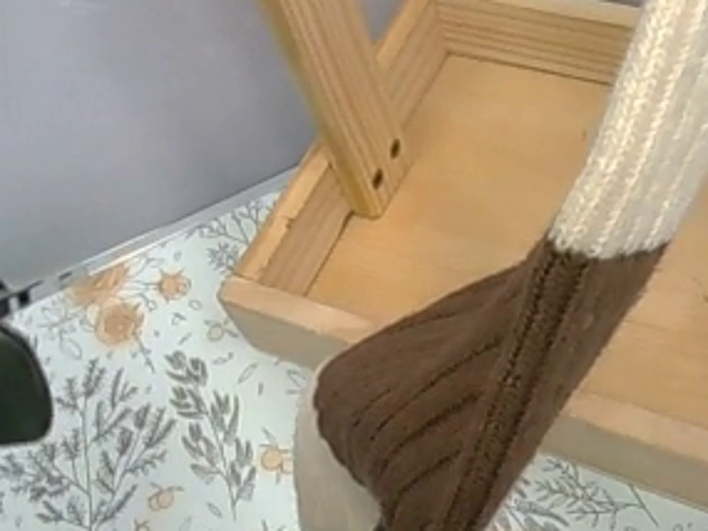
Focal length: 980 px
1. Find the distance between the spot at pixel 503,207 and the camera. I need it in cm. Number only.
54.2
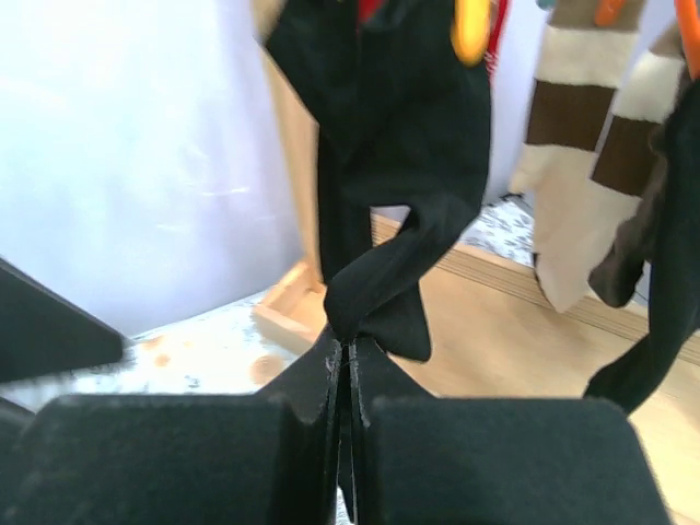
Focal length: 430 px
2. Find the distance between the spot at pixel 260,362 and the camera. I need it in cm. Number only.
54.6
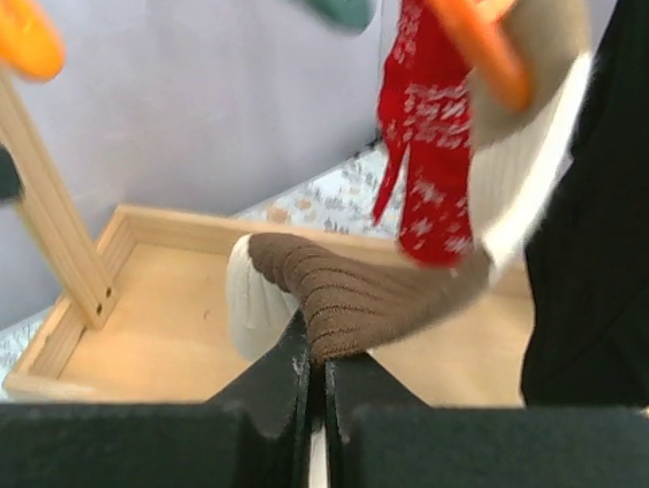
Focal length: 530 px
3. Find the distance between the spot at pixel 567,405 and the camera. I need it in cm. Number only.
29.8
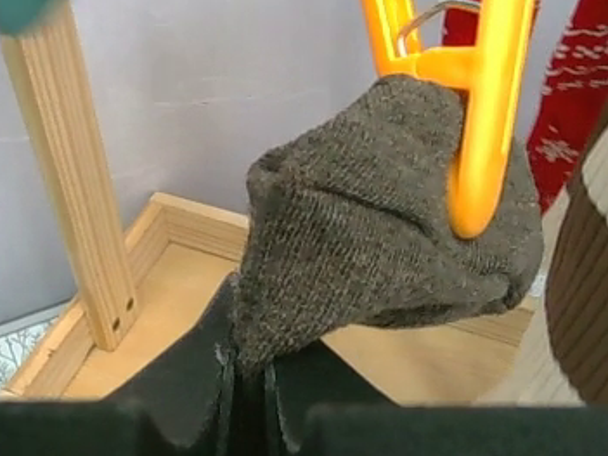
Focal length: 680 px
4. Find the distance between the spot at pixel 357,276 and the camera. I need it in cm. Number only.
10.0
